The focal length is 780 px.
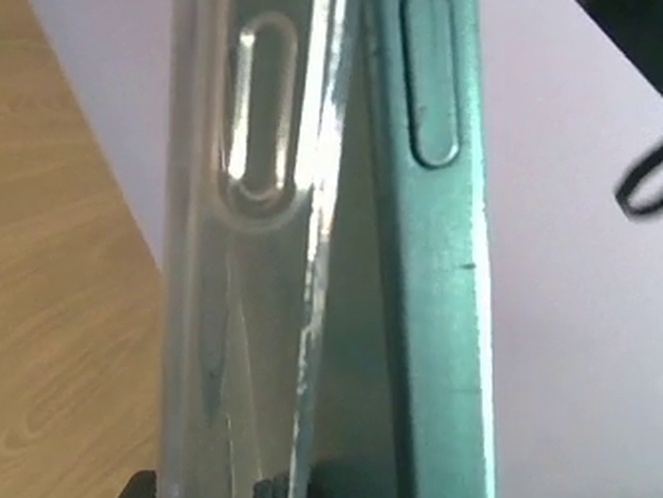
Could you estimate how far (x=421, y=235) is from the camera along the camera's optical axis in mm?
63

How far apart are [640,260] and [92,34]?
1.745ft

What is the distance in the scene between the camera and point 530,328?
730 mm

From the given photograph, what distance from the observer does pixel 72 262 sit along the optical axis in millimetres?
580

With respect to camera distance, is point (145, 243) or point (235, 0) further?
point (145, 243)

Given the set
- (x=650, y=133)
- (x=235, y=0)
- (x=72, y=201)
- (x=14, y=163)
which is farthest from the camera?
(x=650, y=133)

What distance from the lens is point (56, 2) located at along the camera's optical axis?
71.7 cm

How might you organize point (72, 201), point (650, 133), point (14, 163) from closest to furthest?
point (14, 163), point (72, 201), point (650, 133)

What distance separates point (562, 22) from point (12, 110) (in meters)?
0.45

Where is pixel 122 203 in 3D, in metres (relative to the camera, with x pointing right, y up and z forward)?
(-0.190, 0.041, 0.691)

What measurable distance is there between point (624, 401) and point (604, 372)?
0.03 m

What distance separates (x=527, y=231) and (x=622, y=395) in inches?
6.71

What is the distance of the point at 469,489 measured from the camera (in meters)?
0.07

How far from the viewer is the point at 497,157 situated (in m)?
0.70

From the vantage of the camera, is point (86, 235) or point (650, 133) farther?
point (650, 133)

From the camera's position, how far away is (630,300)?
71.0 cm

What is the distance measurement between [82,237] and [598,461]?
1.657 ft

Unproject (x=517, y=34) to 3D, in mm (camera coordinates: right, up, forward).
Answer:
(152, 179, 673)

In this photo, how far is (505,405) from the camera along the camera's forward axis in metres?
0.75

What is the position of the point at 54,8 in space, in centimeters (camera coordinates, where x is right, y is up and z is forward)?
(-26.5, 23.1, 71.5)

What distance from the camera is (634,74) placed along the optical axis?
26.28 inches

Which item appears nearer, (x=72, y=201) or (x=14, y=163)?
(x=14, y=163)

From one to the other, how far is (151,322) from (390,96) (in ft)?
2.05
